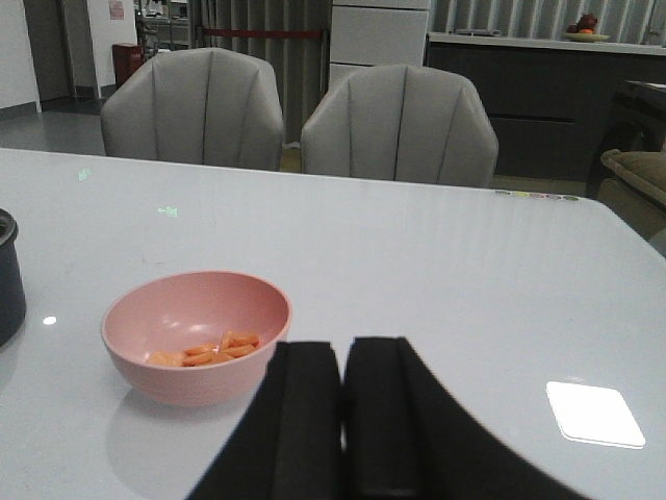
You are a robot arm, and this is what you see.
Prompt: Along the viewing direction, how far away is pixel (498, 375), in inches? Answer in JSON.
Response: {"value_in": 16.8}

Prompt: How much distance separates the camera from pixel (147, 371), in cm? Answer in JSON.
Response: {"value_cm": 33.1}

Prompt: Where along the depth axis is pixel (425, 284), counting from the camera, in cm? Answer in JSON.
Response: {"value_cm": 56.5}

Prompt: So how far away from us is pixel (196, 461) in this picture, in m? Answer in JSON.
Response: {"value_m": 0.329}

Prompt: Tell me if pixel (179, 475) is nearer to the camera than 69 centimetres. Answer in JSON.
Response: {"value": true}

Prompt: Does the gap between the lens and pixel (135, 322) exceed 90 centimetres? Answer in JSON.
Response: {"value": false}

